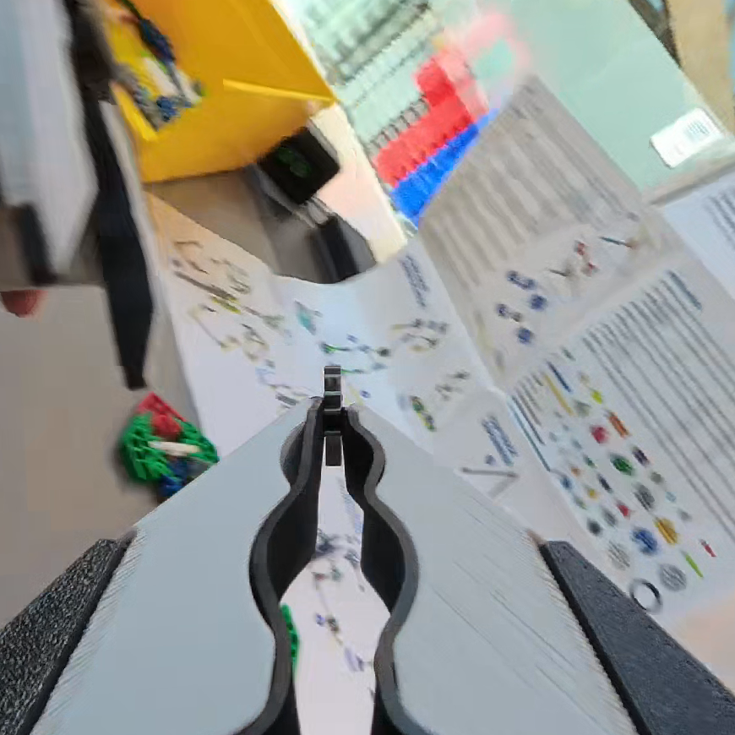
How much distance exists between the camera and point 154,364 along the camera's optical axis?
36.5cm

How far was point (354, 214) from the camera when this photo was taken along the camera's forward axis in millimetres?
3995

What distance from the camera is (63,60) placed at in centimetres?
17.1

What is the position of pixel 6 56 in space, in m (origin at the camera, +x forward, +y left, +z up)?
(0.153, 0.076, 0.062)

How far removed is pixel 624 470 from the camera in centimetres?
41.6

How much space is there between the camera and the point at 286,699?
0.224ft

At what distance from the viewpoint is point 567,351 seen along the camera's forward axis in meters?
0.454

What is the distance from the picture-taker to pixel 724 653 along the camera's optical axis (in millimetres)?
364

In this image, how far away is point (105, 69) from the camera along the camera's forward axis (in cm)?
23.3

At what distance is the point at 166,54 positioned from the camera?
627mm

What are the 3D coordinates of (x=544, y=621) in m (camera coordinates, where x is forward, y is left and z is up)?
(0.080, -0.022, -0.032)
